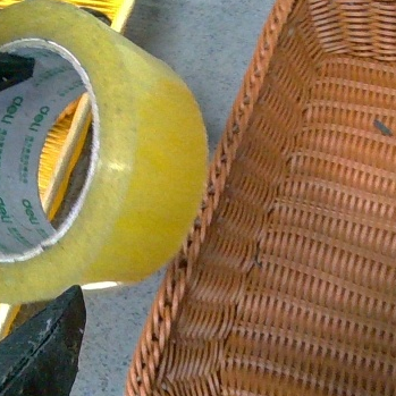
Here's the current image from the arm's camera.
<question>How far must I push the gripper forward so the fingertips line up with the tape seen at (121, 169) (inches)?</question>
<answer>The tape seen at (121, 169): 2.0 in.</answer>
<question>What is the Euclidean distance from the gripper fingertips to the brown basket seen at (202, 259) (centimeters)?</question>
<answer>Around 17.5 cm to the brown basket seen at (202, 259).</answer>
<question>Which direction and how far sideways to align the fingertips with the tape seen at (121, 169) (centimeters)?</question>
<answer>Just about 4.0 cm left.</answer>
